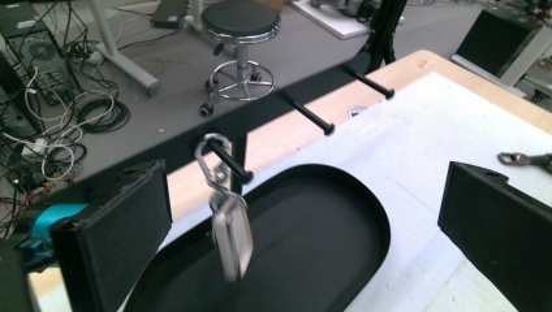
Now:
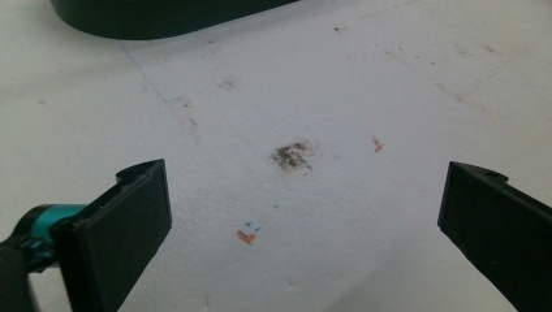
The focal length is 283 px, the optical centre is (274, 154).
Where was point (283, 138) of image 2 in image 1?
out of view
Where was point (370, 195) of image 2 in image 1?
out of view
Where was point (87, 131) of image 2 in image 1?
out of view
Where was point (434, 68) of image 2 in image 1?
out of view
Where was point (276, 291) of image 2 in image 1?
out of view
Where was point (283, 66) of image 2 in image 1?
out of view
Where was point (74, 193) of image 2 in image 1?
out of view
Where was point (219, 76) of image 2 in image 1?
out of view
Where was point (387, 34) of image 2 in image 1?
out of view
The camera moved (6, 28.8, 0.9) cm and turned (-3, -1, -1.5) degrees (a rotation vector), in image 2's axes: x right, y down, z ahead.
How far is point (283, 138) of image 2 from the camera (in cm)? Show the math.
Same point in image 1: out of view, so can't triangulate
Depth by eye ≈ 17.2 cm
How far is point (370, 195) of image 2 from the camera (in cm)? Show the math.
Same point in image 1: out of view, so can't triangulate
Depth by eye ≈ 15.3 cm
